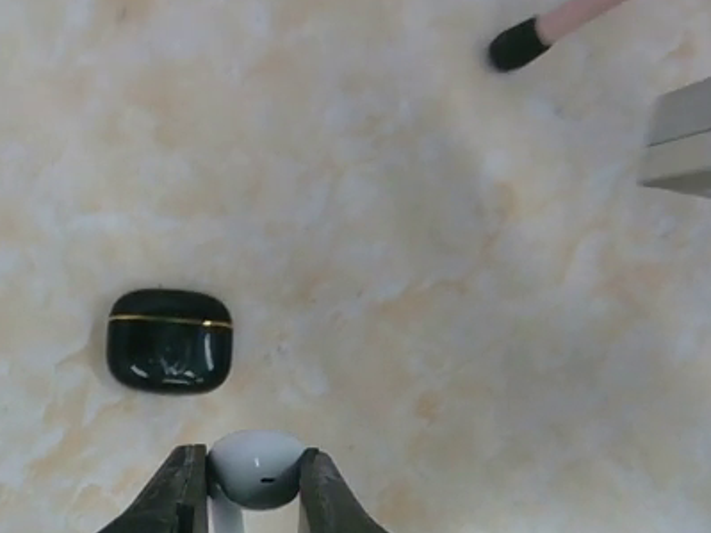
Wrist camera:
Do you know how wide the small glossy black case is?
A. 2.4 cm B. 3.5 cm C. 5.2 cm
C
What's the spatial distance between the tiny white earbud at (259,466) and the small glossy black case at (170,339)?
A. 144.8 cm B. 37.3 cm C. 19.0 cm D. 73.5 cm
C
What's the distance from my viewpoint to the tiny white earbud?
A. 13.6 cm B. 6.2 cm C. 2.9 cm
A
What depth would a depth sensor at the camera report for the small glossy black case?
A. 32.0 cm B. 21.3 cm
A
